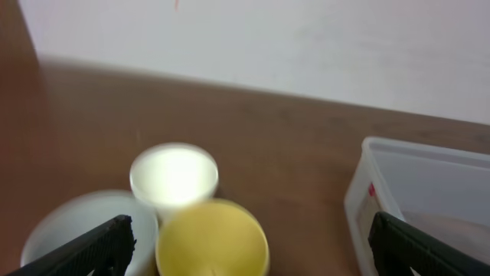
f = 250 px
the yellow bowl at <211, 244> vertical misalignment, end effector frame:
Down 100 millimetres
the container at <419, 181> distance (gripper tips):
305 millimetres
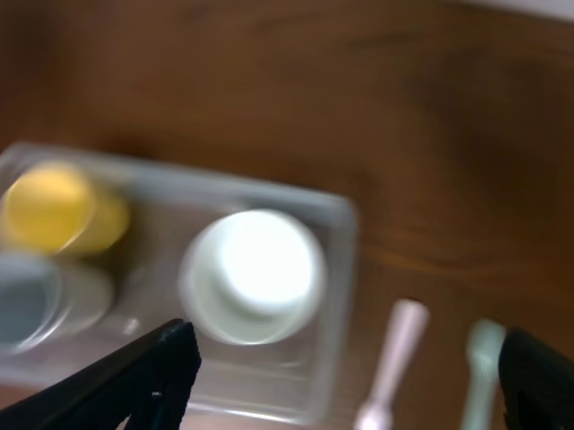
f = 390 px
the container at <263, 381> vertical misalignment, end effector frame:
Down 250 millimetres
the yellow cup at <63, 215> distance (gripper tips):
355 millimetres
